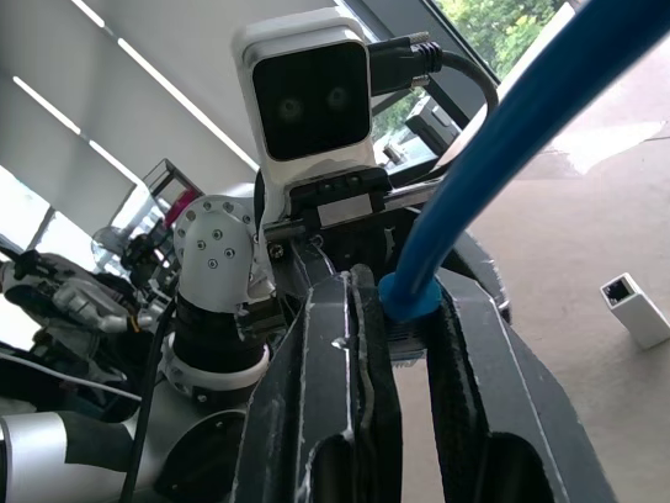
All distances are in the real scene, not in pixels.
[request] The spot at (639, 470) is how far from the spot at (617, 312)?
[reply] ~7.2cm.
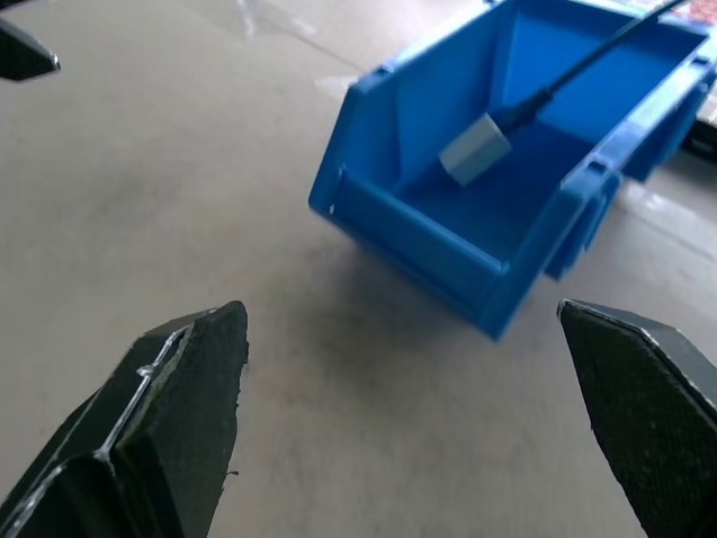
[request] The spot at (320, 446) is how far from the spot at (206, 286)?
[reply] ~11.3cm.
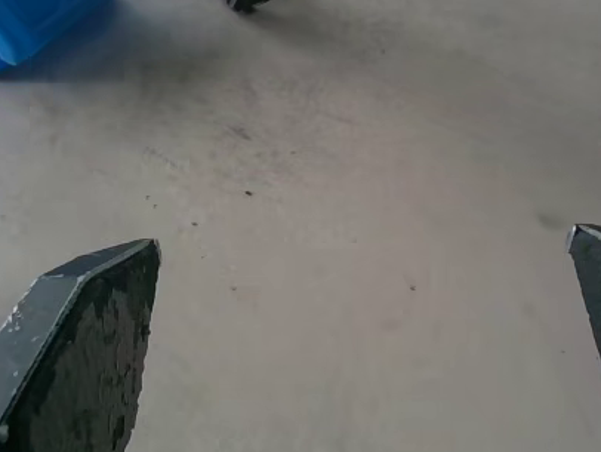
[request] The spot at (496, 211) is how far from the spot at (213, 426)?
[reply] ~14.2cm.
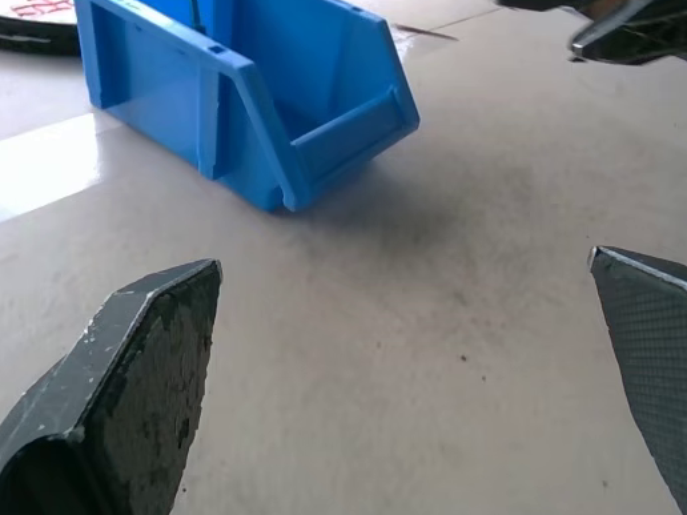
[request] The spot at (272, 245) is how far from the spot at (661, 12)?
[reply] ~18.6cm.
